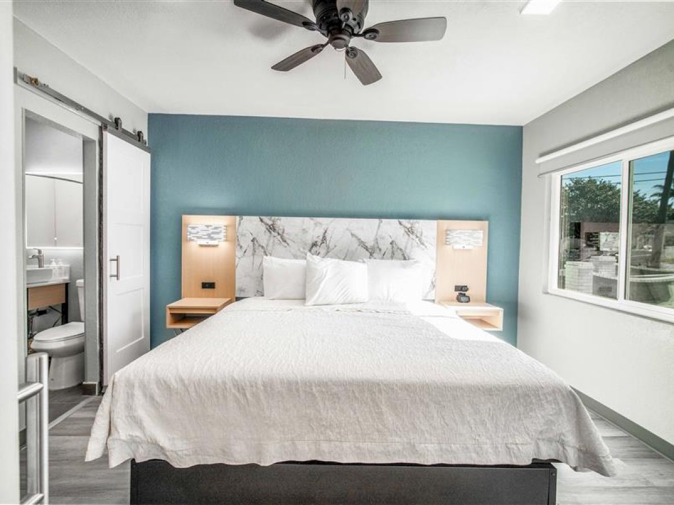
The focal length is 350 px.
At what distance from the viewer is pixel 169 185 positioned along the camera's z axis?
3.68m

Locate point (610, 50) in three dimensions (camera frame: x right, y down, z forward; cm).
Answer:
(177, -131, 229)

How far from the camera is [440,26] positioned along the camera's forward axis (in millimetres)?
1766

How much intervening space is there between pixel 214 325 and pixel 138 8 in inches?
74.5

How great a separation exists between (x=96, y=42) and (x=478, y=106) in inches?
120

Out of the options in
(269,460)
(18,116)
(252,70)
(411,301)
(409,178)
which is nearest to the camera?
(269,460)

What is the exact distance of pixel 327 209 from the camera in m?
3.74

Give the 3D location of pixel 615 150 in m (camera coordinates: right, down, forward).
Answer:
(2.05, -0.75, 2.60)

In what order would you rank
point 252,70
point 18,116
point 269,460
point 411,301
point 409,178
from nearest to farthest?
point 269,460 → point 18,116 → point 252,70 → point 411,301 → point 409,178

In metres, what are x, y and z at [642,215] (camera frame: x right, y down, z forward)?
(2.12, -0.26, 2.46)

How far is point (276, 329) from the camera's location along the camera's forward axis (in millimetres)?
2201

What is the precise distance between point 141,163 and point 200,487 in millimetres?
2995

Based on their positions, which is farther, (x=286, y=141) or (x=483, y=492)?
(x=286, y=141)

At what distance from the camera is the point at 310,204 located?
12.3 ft

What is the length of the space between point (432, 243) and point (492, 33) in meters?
1.98

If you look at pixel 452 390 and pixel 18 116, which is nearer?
pixel 452 390

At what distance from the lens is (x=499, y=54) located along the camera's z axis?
2.37m

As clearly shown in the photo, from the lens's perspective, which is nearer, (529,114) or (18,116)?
(18,116)

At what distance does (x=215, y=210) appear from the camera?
3711 millimetres

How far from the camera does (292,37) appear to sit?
224cm

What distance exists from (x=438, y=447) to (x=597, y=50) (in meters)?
2.60

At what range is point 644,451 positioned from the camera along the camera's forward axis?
224 centimetres

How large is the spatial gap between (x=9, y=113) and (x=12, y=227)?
20 centimetres
